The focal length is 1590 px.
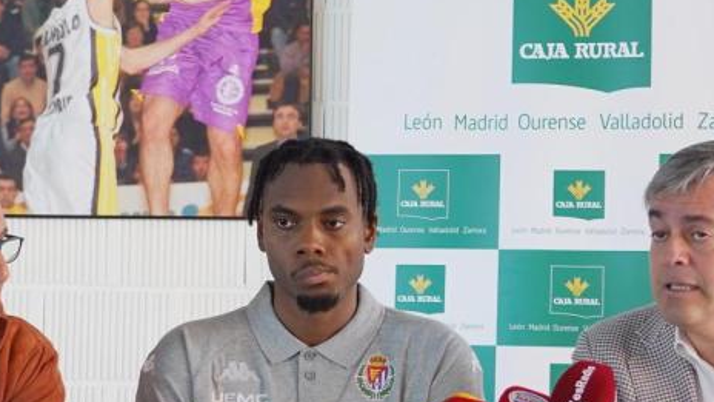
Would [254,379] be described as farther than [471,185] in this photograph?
No

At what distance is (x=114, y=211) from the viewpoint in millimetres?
4199

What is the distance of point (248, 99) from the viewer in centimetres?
417

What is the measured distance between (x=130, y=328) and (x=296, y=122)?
0.70m

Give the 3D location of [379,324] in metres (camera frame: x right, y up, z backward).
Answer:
(0.04, -0.20, -2.54)

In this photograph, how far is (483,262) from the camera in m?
3.84

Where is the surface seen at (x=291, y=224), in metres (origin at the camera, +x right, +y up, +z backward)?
(-0.10, -0.04, -2.49)

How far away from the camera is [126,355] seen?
4.22 m

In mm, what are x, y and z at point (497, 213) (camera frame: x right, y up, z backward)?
(340, -29, -3833)

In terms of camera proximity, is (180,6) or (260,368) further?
(180,6)

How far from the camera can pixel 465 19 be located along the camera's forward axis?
12.7 ft

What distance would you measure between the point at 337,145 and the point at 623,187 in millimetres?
1356

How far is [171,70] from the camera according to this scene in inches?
165

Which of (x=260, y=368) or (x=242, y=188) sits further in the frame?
(x=242, y=188)

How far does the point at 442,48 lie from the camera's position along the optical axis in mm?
3876

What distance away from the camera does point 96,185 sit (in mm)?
4196

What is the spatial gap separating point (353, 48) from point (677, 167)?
4.85ft

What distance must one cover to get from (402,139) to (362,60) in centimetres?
22

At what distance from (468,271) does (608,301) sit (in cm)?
34

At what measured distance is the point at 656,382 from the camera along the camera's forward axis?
2.56 meters

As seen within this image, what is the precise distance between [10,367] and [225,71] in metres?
1.74
